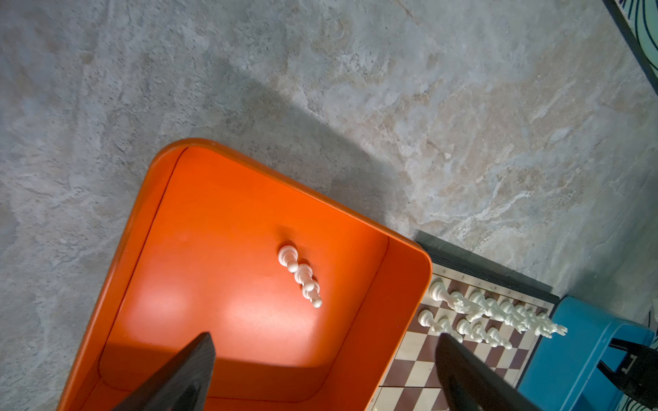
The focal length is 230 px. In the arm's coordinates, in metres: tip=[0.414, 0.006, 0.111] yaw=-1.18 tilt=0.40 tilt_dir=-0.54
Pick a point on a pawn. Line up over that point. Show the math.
Pawn: at (289, 254)
Spot straight below the gripper: (283, 254)
Gap right in the picture: about 0.005 m
Gap up in the picture: about -0.001 m
Picture right, in the arm's axes = (cos(yaw), sin(yaw)) = (cos(-1.18), sin(-1.18)) = (0.381, -0.925)
Picture up, in the arm's axes = (-sin(yaw), cos(yaw)) = (0.925, 0.381)
Move = gap right * picture right + gap up * picture up = 0.005 * (0.381, -0.925) + (-0.001) * (0.925, 0.381) = (0.001, -0.005) m
Goal = tip + move = (0.414, 0.006) + (0.001, -0.005) = (0.415, 0.001) m
Length of the move = sqrt(0.001^2 + (-0.005)^2) = 0.005 m
Lined up before moving (within 0.02 m)? 0.005 < 0.02, so yes
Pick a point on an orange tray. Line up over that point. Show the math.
Orange tray: at (197, 276)
Spot straight below the gripper: (283, 254)
Gap right in the picture: about -0.062 m
Gap up in the picture: about -0.010 m
Picture right, in the arm's axes = (cos(yaw), sin(yaw)) = (cos(-1.18), sin(-1.18)) = (0.381, -0.925)
Picture up, in the arm's axes = (-sin(yaw), cos(yaw)) = (0.925, 0.381)
Move = gap right * picture right + gap up * picture up = -0.062 * (0.381, -0.925) + (-0.010) * (0.925, 0.381) = (-0.033, 0.054) m
Goal = tip + move = (0.414, 0.006) + (-0.033, 0.054) = (0.381, 0.060) m
Length of the move = sqrt((-0.033)^2 + 0.054^2) = 0.063 m
Lined up before moving (within 0.02 m)? 0.063 >= 0.02, so no
